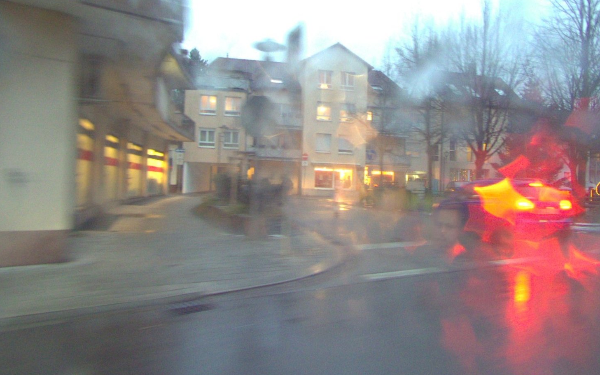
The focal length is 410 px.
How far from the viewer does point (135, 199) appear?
56.3ft

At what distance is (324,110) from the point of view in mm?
42379

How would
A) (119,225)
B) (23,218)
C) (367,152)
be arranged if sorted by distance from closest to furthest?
(23,218), (119,225), (367,152)

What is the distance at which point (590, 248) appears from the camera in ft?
29.7

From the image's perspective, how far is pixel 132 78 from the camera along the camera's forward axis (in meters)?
10.1

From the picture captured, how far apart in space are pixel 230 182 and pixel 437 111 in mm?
31382

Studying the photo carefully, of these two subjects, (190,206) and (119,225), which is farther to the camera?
(190,206)

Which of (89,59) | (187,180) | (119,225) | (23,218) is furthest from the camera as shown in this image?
(187,180)

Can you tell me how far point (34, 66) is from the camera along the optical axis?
5.87m

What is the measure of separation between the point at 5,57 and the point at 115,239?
3600mm

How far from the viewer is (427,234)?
32.8ft

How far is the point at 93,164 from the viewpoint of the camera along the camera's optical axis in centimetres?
1249

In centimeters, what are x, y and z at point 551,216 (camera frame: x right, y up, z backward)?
(540, -60, -891)

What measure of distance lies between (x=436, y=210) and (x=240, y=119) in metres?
5.99

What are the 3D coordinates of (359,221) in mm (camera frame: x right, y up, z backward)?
(1824, -1000, -12567)

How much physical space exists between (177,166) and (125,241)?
90.5 ft

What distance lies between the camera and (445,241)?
9368mm

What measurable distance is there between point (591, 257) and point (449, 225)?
3808 millimetres

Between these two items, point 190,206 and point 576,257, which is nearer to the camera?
point 576,257

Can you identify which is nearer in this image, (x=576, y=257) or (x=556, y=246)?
(x=576, y=257)

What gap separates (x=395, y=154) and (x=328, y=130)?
695cm

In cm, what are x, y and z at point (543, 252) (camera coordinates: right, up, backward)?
(492, -125, -839)

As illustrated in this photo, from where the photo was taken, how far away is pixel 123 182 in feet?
53.8
